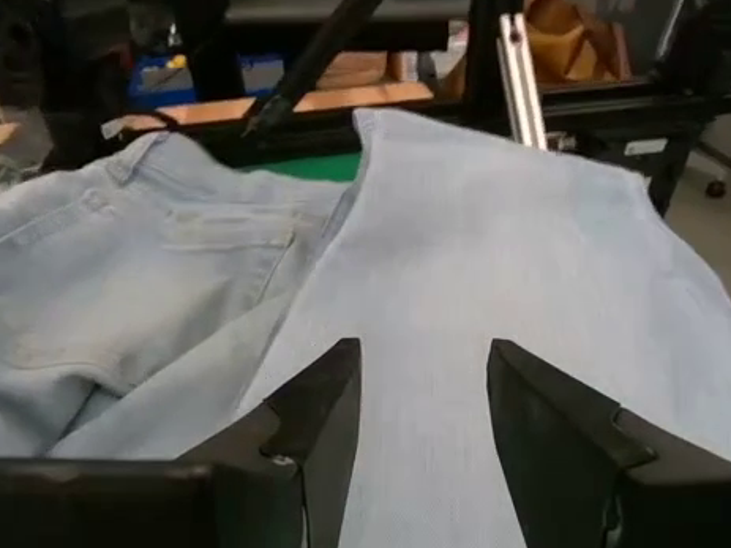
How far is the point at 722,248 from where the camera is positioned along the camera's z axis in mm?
1740

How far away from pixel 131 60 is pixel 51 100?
73 millimetres

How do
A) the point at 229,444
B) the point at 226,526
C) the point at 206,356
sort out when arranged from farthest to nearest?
the point at 206,356
the point at 229,444
the point at 226,526

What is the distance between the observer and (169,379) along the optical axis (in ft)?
0.673

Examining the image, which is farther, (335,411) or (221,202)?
(221,202)

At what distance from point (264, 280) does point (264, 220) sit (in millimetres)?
62

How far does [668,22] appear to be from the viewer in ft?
3.124

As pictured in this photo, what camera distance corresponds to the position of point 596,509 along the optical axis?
65mm

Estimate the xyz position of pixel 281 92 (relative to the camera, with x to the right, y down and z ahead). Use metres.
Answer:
(-0.071, -0.154, 0.435)

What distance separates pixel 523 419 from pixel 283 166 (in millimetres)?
402

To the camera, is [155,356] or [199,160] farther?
[199,160]

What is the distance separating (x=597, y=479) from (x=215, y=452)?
48mm

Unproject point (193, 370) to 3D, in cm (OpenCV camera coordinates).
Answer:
(-7.1, 4.0, 21.1)

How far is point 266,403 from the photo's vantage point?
76 millimetres

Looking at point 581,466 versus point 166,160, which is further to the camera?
point 166,160

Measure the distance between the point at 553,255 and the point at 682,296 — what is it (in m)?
0.069

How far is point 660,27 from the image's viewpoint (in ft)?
3.197

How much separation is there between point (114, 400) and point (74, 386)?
0.60 inches

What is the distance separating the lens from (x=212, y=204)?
0.385 metres

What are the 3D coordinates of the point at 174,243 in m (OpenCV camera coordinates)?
(-0.126, -0.020, 0.338)

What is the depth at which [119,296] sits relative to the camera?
267mm

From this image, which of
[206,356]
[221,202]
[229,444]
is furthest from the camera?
[221,202]

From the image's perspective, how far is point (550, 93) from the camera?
52.4 centimetres
